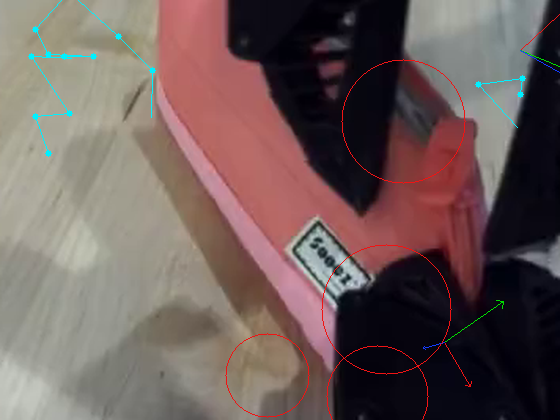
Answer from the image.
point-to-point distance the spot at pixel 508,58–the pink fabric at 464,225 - 28.2 centimeters
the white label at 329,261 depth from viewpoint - 22.7 centimeters
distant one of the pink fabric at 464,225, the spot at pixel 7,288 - the spot at pixel 7,288
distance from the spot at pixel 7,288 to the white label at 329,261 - 13.5 centimeters
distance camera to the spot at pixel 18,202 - 27.3 centimeters
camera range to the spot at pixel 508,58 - 40.8 centimeters
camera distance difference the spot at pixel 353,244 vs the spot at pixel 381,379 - 8.3 centimeters
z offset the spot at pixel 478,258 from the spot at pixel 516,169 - 3.2 centimeters
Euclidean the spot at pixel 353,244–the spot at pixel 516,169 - 8.2 centimeters
